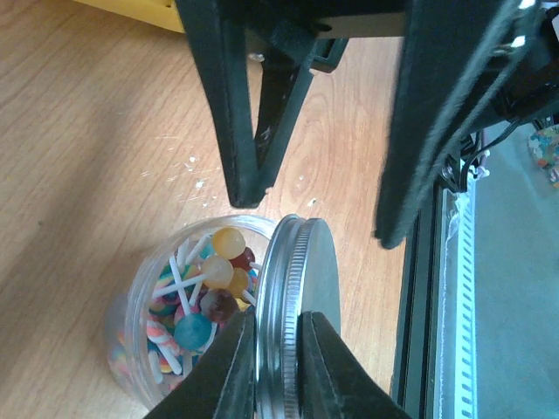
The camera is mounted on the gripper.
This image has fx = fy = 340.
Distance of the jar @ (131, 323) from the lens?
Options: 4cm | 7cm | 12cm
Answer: 12cm
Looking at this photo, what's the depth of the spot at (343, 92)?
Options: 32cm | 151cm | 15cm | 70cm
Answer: 32cm
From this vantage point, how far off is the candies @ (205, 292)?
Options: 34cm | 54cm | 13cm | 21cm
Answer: 13cm
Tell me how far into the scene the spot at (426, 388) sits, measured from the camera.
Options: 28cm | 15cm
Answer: 28cm
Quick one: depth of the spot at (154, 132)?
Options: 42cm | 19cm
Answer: 19cm
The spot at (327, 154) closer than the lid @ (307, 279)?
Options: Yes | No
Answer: No
